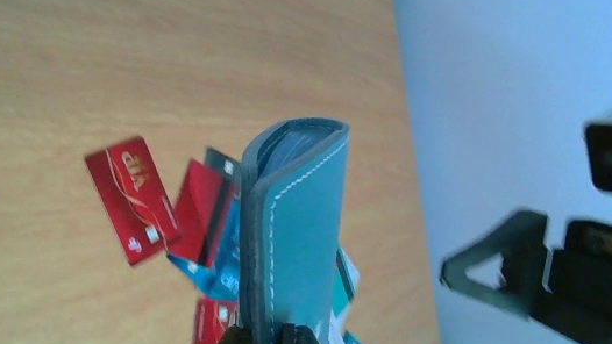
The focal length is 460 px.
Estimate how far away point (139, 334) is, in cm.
34.3
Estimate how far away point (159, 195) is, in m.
0.372
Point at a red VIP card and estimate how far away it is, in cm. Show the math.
Location: (123, 173)
Opposite edges: (112, 145), (157, 251)
Size in the image = sqrt((157 - 112)**2 + (251 - 145)**2) = 115 px
Actual size ~ 9.0 cm
Depth = focal length * actual size / size in the image = 460 * 9.0 / 115 = 36.0 cm
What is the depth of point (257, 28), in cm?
49.0
